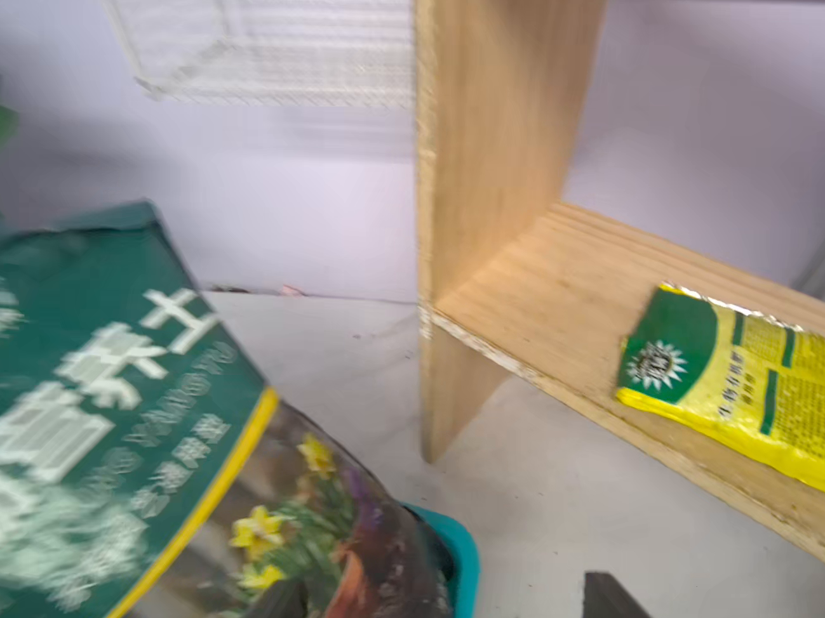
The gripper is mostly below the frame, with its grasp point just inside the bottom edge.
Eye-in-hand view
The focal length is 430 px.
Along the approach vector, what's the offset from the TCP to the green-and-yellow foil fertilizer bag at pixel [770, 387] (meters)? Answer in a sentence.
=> Measured along the approach axis, the fingertips are short of the green-and-yellow foil fertilizer bag at pixel [770, 387] by 0.148 m.
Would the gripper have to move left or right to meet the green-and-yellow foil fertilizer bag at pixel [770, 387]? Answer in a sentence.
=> To center on the green-and-yellow foil fertilizer bag at pixel [770, 387], the arm must translate right.
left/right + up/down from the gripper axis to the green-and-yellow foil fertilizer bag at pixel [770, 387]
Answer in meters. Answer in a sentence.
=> It's 0.185 m right and 0.034 m down in the gripper's frame.
